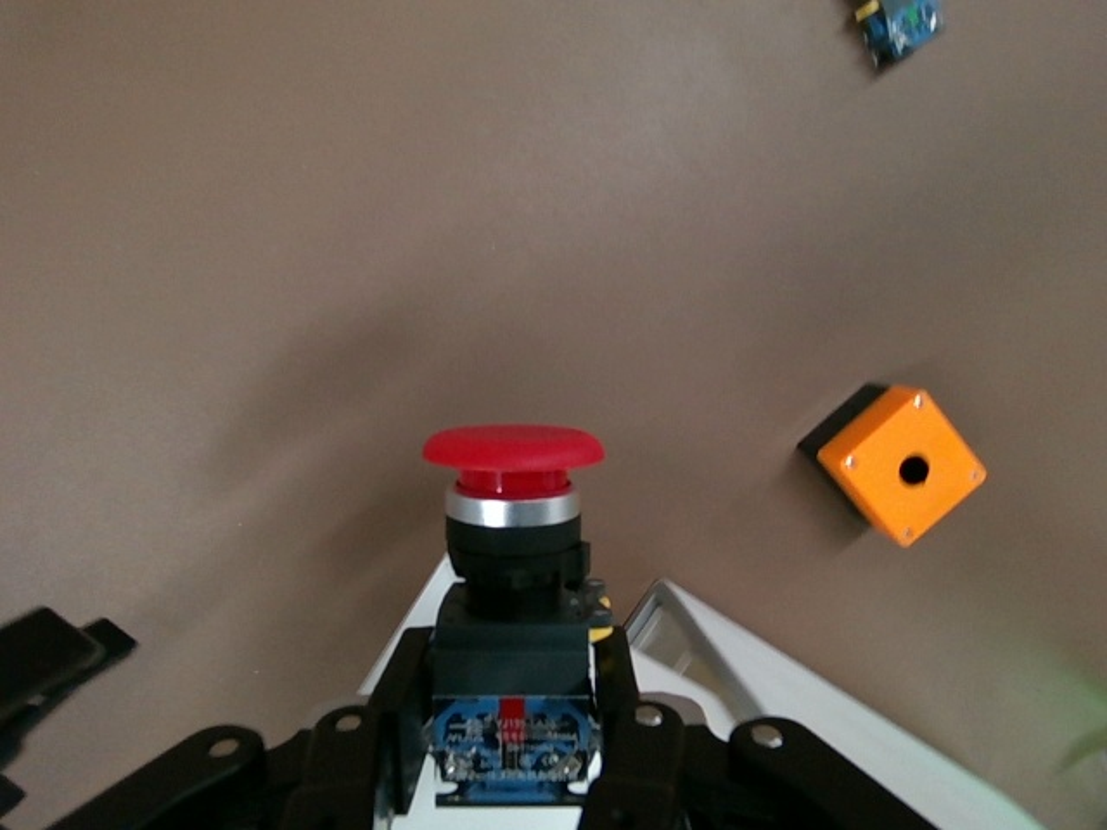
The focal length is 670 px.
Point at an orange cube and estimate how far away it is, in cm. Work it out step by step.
Pixel: (895, 462)
Edge pixels: (859, 413), (947, 514)
Span in pixels = √((947 - 859)² + (514 - 413)²) = 134 px
Physical span ≈ 8.6 cm
Depth = focal length · physical span / span in pixels = 670 · 8.6 / 134 = 43.0 cm
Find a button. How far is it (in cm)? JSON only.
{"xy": [514, 502], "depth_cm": 13.4}
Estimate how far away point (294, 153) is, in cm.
42.6
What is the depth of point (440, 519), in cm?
47.2
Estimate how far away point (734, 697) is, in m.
0.34
